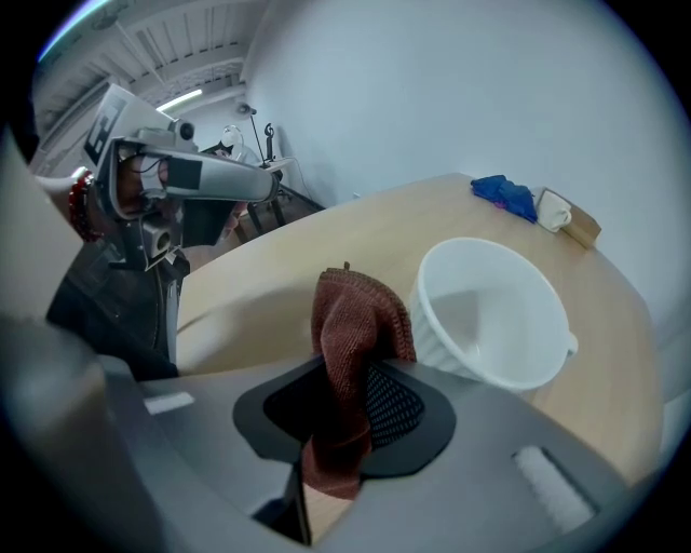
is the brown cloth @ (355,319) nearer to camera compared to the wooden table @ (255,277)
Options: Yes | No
Yes
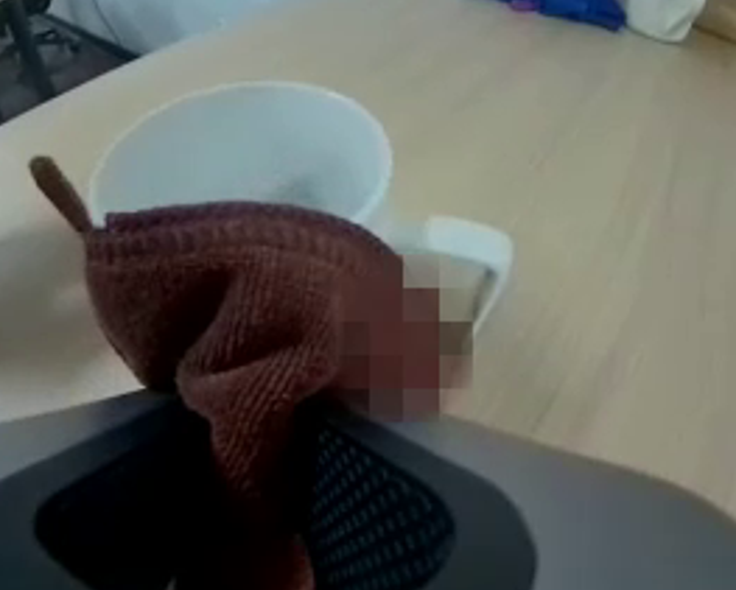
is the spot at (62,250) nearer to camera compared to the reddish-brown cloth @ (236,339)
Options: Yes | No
No
